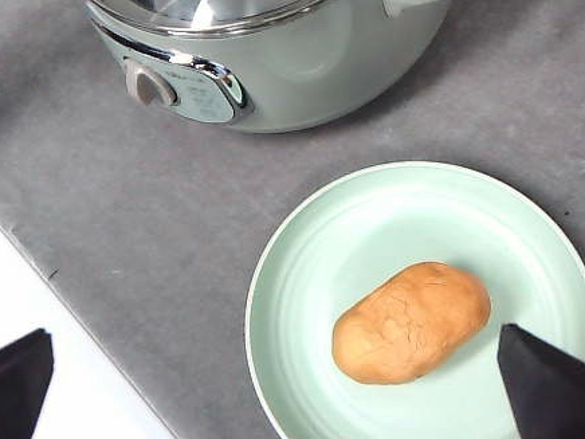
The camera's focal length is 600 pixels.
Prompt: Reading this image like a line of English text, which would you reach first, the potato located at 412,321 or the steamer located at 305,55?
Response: The steamer.

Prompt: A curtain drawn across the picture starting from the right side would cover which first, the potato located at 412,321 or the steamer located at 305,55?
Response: The potato.

